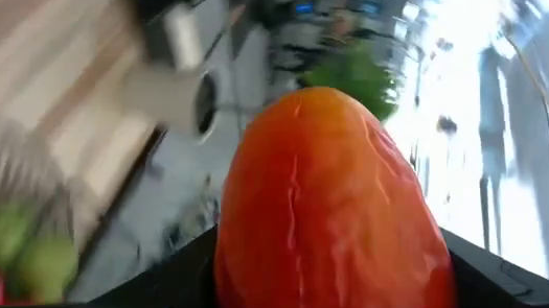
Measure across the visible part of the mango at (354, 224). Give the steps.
Real span ≈ 5.1 cm
Opposite edges: (220, 224), (436, 224)
Apparent span = 436 - 220 = 216 px
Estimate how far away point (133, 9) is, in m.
0.588
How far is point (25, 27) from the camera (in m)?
0.395
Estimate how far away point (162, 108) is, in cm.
57.1
